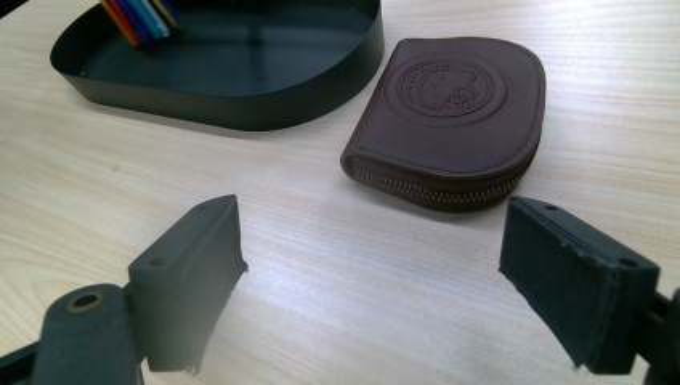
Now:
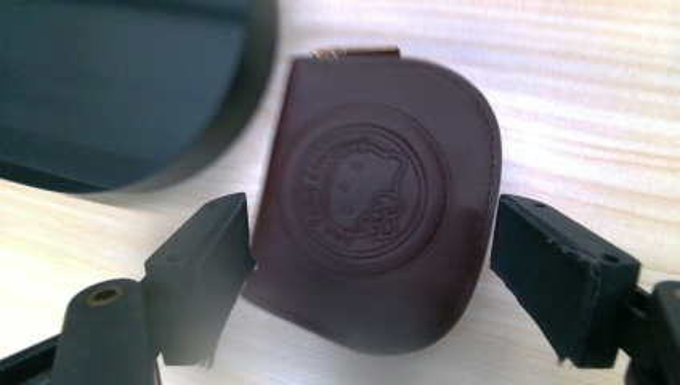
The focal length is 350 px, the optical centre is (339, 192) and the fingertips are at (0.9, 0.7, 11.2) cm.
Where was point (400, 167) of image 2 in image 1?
[472, 75]
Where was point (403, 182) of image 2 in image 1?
[475, 82]
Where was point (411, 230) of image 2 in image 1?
[482, 104]
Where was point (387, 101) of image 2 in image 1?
[463, 51]
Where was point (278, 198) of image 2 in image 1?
[384, 93]
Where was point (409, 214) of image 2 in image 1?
[480, 97]
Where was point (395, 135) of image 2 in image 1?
[469, 63]
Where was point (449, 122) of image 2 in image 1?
[508, 59]
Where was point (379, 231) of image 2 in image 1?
[459, 105]
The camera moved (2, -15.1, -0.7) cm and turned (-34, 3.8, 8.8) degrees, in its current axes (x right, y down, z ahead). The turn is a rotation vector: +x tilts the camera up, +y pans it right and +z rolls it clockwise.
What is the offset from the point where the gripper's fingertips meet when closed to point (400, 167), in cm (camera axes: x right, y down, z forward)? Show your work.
Same point in image 1: (472, 75)
Lens distortion: small
With the camera's turn undone = (472, 75) rotated by (34, -3.8, -8.8) degrees = (462, -288)
Shift in y = -288 - 167 = -455 px
Pixels from centre = -288 - 192 = -480 px
Depth = (focal length × move down - pixels from centre × move ahead) / shift = (350 × (-15.1) - (-480) × (-0.7)) / (-455) = (-5285 - 336) / (-455) = -5621 / (-455) = 12.4 cm
Right of the camera = (x - centre x) × depth / focal length = (400 - 339) × 12.4 / 350 = 2.2 cm
Down from the camera = (y - centre y) × depth / focal length = (167 - 192) × 12.4 / 350 = -0.9 cm
From the fingertips = (right, down, depth) - fingertips = (2.2, -0.9, 12.4) - (0.9, 0.7, 11.2) = (1.3, -1.6, 1.2) cm
Would the fingertips close on that exact spot? no
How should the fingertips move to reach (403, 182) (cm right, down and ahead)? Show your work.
Same point in image 1: (475, 82)
Lens distortion: small
With the camera's turn undone = (475, 82) rotated by (34, -3.8, -8.8) degrees = (465, -272)
Shift in y = -272 - 182 = -454 px
Pixels from centre = -272 - 192 = -464 px
Depth = (focal length × move down - pixels from centre × move ahead) / shift = (350 × (-15.1) - (-464) × (-0.7)) / (-454) = (-5285 - 324.8) / (-454) = -5609.8 / (-454) = 12.4 cm
Right of the camera = (x - centre x) × depth / focal length = (403 - 339) × 12.4 / 350 = 2.3 cm
Down from the camera = (y - centre y) × depth / focal length = (182 - 192) × 12.4 / 350 = -0.4 cm
From the fingertips = (right, down, depth) - fingertips = (2.3, -0.4, 12.4) - (0.9, 0.7, 11.2) = (1.4, -1.1, 1.2) cm
Would the fingertips close on that exact spot? maybe
